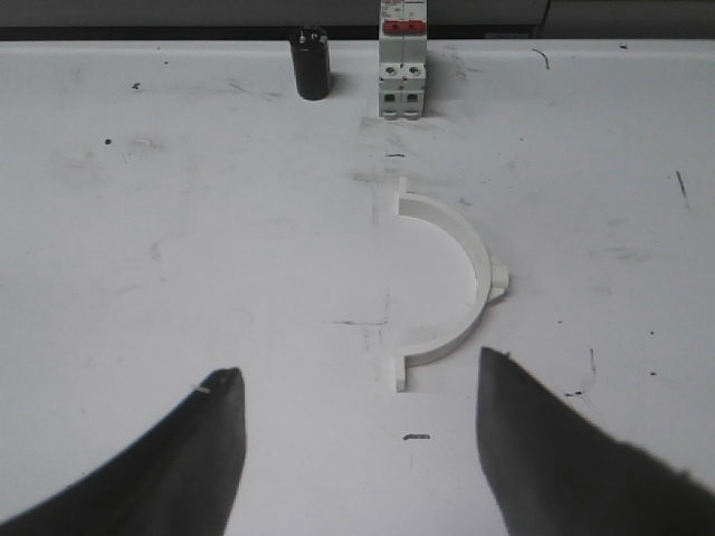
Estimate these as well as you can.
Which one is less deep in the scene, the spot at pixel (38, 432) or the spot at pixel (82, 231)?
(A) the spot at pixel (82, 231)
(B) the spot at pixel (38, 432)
B
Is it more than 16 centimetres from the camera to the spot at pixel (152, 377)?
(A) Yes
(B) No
A
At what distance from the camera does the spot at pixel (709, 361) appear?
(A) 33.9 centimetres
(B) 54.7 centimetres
A
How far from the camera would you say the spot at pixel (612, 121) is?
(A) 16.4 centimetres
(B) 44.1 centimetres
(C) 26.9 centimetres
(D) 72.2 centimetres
B
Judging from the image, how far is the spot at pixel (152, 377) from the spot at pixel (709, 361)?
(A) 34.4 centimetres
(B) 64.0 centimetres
A
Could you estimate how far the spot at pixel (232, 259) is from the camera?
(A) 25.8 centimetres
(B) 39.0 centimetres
B
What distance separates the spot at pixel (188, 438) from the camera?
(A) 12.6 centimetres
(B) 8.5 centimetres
B
